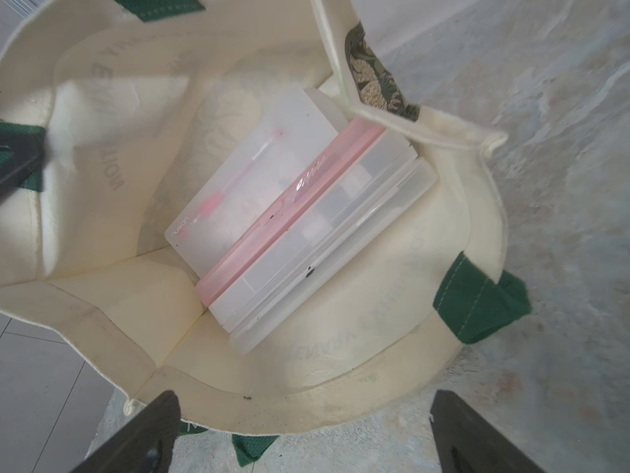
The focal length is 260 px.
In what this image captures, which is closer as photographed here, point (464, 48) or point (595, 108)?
point (595, 108)

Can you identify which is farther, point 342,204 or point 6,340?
point 6,340

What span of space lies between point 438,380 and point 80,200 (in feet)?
0.986

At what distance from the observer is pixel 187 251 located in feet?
0.939

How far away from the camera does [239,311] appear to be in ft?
0.769

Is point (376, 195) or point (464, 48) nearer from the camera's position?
point (376, 195)

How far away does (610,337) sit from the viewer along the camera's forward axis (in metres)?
0.151

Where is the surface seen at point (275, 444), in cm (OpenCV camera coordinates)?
(-3.6, 17.9, 23.5)

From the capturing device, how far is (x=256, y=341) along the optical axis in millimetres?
232

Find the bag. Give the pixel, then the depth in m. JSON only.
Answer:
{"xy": [73, 295], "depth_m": 0.199}

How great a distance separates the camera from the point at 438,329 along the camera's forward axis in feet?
0.574

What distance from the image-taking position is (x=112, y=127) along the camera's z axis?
20.3 centimetres

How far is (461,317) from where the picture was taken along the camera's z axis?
0.144 m

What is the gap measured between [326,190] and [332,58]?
0.305 ft

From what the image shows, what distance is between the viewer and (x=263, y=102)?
0.255 metres

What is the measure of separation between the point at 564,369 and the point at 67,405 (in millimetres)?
704

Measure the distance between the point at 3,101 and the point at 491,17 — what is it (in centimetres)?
45.3

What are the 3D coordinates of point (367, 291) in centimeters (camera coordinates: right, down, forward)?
(4.2, 4.1, 21.0)
